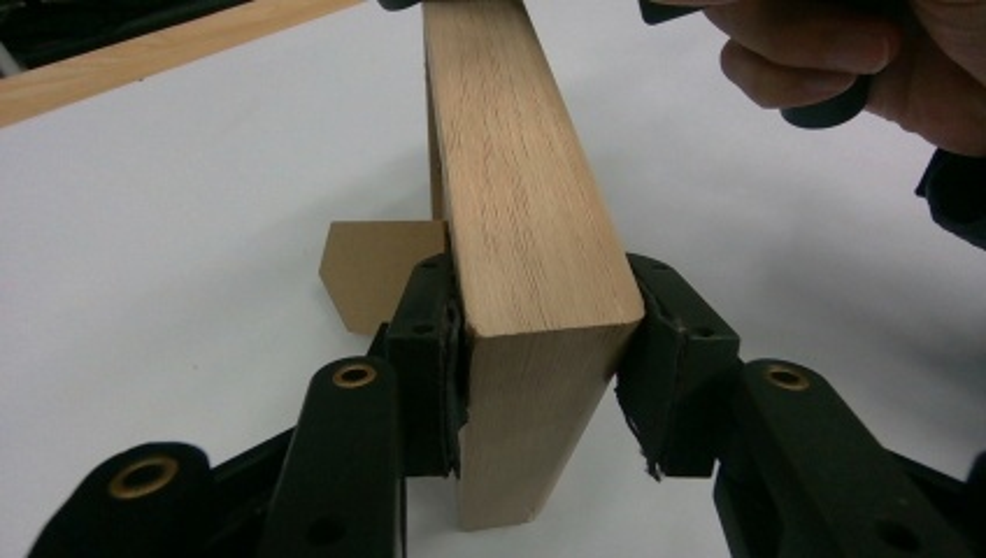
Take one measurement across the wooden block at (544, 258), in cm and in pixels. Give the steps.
Real span ≈ 2.5 cm
Edges: (456, 265), (625, 253)
Apparent span = √((625 − 456)² + (265 − 253)²) = 169 px
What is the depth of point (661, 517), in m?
0.169
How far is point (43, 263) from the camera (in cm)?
22.0
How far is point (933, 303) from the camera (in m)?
0.236
